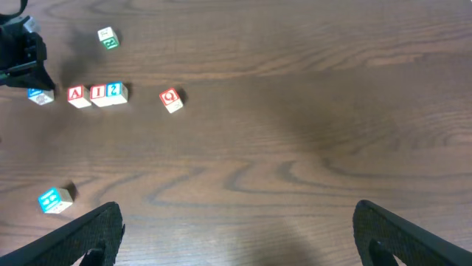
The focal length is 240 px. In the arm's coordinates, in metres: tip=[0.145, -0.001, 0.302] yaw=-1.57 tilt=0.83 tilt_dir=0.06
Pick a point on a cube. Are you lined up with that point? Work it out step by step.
Cube: at (54, 200)
Where the gripper would land if lowered straight down: (246, 229)
Error right in the image ≈ -0.311 m
Error up in the image ≈ 0.038 m
Image right, in the arm's axes = (cos(yaw), sin(yaw)) = (cos(-1.57), sin(-1.57)) = (0.001, -1.000)
Image up, in the arm's axes = (-sin(yaw), cos(yaw)) = (1.000, 0.001)
Move = error right * image right + error up * image up = -0.311 * (0.001, -1.000) + 0.038 * (1.000, 0.001) = (0.038, 0.311) m
New position = tip + move = (0.145, -0.001) + (0.038, 0.311) = (0.183, 0.310) m
Distance to move = sqrt(0.038^2 + 0.311^2) = 0.313 m
Lined up (within 0.02 m)? 0.313 >= 0.02, so no
